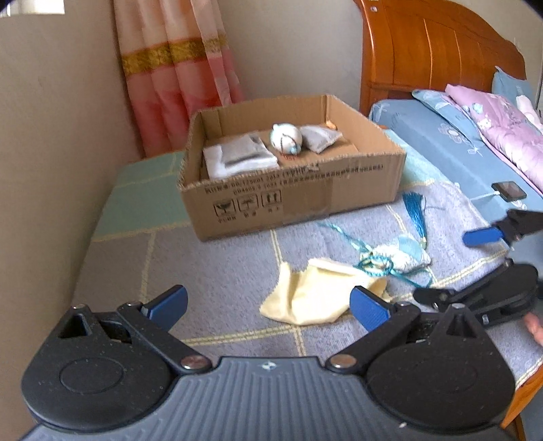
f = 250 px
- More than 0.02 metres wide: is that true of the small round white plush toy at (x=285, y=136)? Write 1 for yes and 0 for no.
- 1
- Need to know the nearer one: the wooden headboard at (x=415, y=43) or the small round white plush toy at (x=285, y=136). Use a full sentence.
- Comparing the wooden headboard at (x=415, y=43) and the small round white plush toy at (x=285, y=136), the smaller distance from the camera belongs to the small round white plush toy.
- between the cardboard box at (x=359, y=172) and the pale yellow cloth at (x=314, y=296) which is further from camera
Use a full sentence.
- Looking at the cardboard box at (x=359, y=172) and the pale yellow cloth at (x=314, y=296), the one further back is the cardboard box.
